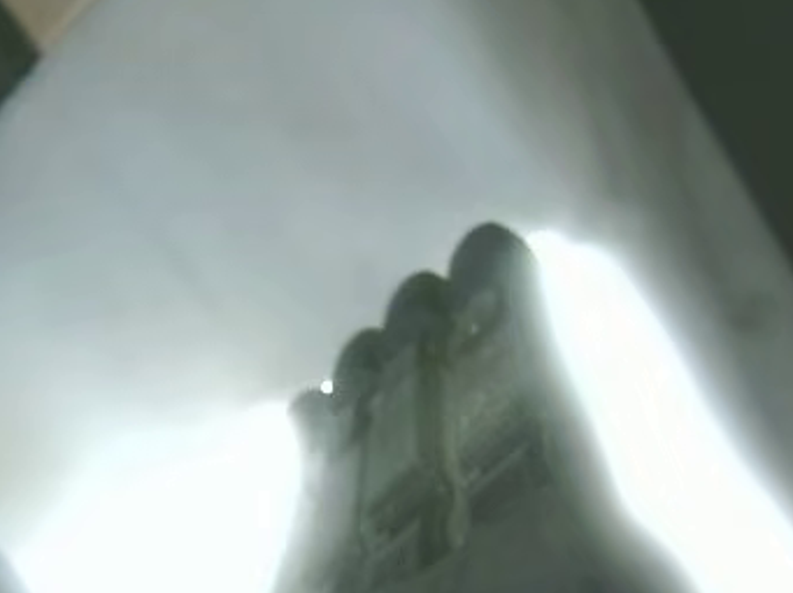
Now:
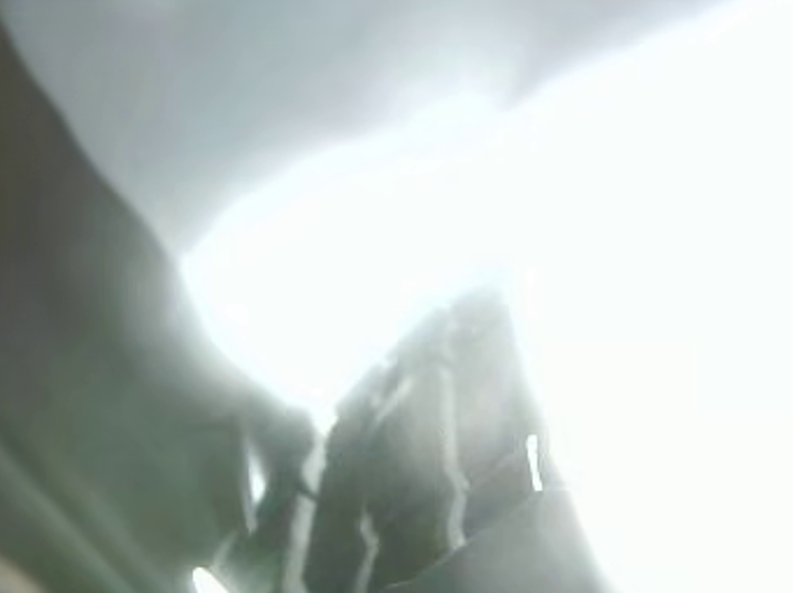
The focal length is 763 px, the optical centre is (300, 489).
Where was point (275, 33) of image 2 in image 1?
[85, 387]
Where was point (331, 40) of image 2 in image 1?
[128, 389]
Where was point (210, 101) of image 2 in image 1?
[41, 436]
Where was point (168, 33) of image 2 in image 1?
[1, 392]
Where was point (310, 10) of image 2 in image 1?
[108, 370]
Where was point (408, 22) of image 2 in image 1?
[180, 373]
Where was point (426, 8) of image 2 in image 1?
[191, 364]
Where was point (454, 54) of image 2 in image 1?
[217, 391]
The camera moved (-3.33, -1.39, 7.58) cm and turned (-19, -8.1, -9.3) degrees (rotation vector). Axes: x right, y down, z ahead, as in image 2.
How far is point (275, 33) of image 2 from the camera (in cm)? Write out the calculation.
Match in image 1: (85, 387)
Lens distortion: small
Without the rotation = (85, 387) rotated by (19, 8.1, 9.3) degrees = (223, 86)
Disparity in y = 86 - 33 = 53 px
Pixels from centre = 86 - 489 = -403 px
Depth = (focal length * move down - pixels from centre * move ahead) / disparity = (763 * (-1.39) - (-403) * 7.58) / 53 = (-1060.57 - (-3054.74)) / 53 = 1994.17 / 53 = 37.6 cm
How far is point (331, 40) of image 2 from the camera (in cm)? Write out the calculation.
Match in image 1: (128, 389)
Lens distortion: small
Without the rotation = (128, 389) rotated by (19, 8.1, 9.3) degrees = (268, 94)
Disparity in x = 268 - 331 = -63 px
Pixels from centre = 268 - 300 = -32 px
Depth = (focal length * move right - pixels from centre * move ahead) / disparity = (763 * (-3.33) - (-32) * 7.58) / (-63) = (-2540.79 - (-242.56)) / (-63) = -2298.23 / (-63) = 36.5 cm
